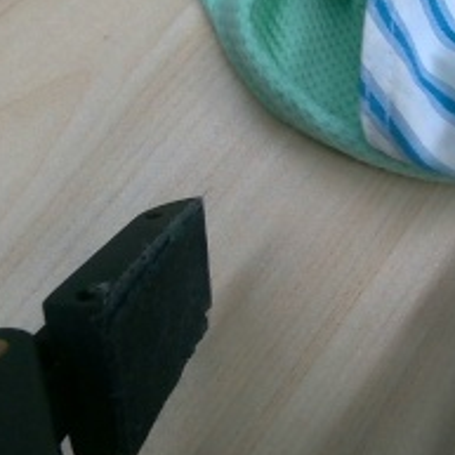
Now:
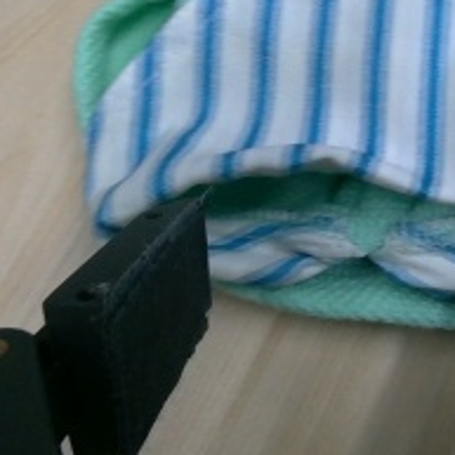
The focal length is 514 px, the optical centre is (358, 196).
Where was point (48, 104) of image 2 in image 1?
[116, 27]
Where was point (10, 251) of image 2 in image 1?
[53, 178]
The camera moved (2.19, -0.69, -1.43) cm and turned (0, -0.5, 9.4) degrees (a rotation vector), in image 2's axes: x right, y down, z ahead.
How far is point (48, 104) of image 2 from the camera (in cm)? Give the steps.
In image 1: (116, 27)
Lens distortion: small
Corrected for the turn = (116, 27) rotated by (0, 0.5, -9.4) degrees = (97, 69)
Disparity in x = 97 - 48 = 49 px
Pixels from centre = 97 - 358 = -261 px
Depth = (focal length * move right - pixels from centre * move ahead) / disparity = (514 * 2.19 - (-261) * (-1.43)) / 49 = (1125.66 - 373.23) / 49 = 752.43 / 49 = 15.4 cm
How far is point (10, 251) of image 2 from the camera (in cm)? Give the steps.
In image 1: (53, 178)
Lens distortion: small
Corrected for the turn = (53, 178) rotated by (0, 0.5, -9.4) degrees = (60, 228)
Disparity in x = 60 - 10 = 50 px
Pixels from centre = 60 - 358 = -298 px
Depth = (focal length * move right - pixels from centre * move ahead) / disparity = (514 * 2.19 - (-298) * (-1.43)) / 50 = (1125.66 - 426.14) / 50 = 699.52 / 50 = 14.0 cm
